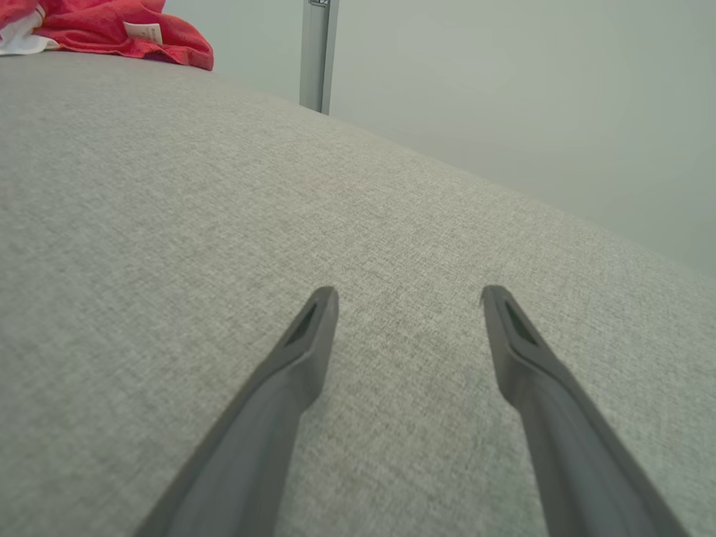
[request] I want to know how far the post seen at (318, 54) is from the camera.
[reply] 643 millimeters from the camera.
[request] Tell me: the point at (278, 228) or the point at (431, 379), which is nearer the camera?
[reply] The point at (431, 379) is nearer.
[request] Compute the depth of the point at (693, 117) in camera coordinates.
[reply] About 372 millimeters from the camera.
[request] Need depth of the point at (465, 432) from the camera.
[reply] Estimated at 93 millimeters.
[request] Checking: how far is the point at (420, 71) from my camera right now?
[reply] It's roughly 550 millimeters from the lens.
